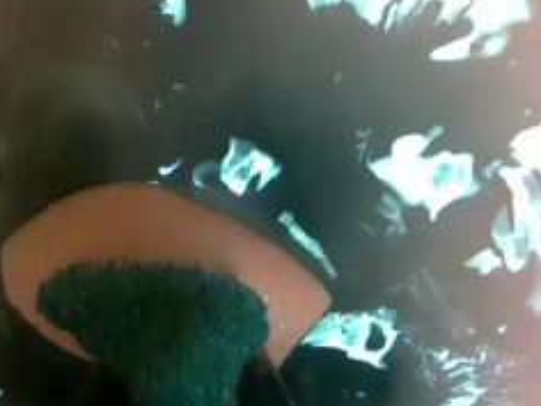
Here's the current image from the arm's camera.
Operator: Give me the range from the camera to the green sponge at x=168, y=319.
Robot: around 3.2in
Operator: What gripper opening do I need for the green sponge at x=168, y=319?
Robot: around 0.8in
